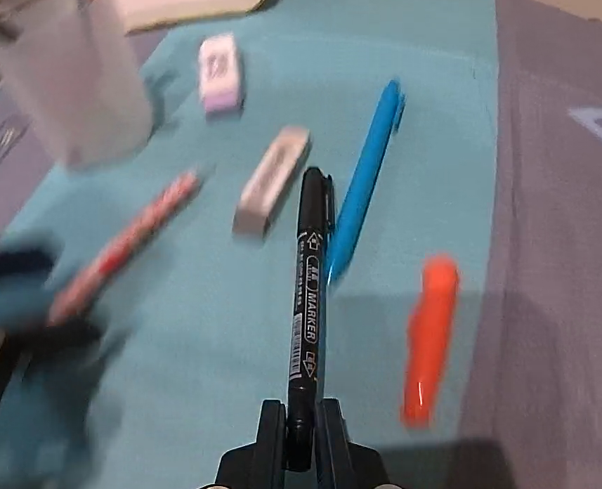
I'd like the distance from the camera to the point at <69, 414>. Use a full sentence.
The distance between the lens and the point at <69, 414> is 14.7 cm.
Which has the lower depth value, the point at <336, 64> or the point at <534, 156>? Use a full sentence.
In the comparison between the point at <336, 64> and the point at <534, 156>, the closer to the camera is the point at <534, 156>.
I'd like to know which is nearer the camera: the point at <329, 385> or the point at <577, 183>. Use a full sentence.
When the point at <329, 385> and the point at <577, 183> are compared by distance to the camera, the closer is the point at <329, 385>.
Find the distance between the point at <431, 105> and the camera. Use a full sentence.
Measured from the camera, the point at <431, 105> is 23.7 cm away.
